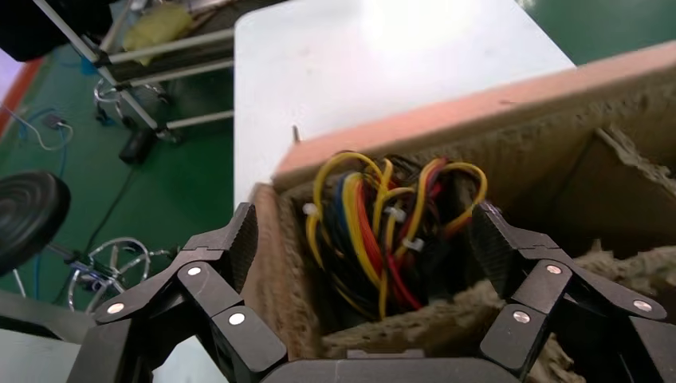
* **the point at [56, 92] distance from viewpoint:** 95 inches.
* **camera depth of the point at [536, 284]:** 4 inches.
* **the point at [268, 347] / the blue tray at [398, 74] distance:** Not in the image.
